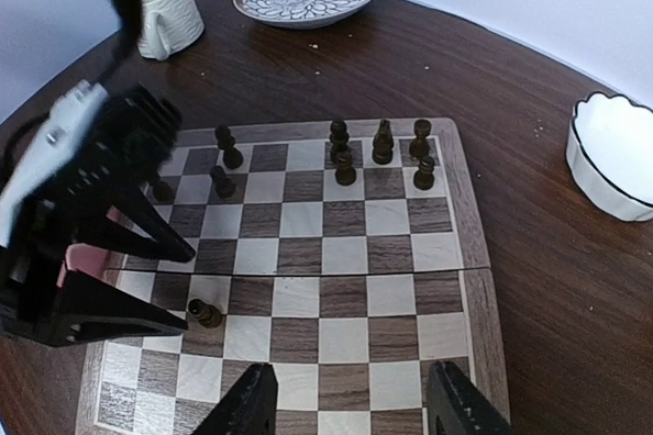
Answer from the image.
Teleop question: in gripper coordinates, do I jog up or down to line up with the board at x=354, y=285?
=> down
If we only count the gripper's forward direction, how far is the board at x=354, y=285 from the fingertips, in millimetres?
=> approx. 128 mm
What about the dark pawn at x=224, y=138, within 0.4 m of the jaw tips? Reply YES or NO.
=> YES
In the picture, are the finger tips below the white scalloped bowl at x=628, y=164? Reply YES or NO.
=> YES
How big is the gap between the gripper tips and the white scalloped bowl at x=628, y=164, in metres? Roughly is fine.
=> approx. 0.36 m
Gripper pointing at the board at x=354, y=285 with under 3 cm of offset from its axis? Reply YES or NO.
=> NO
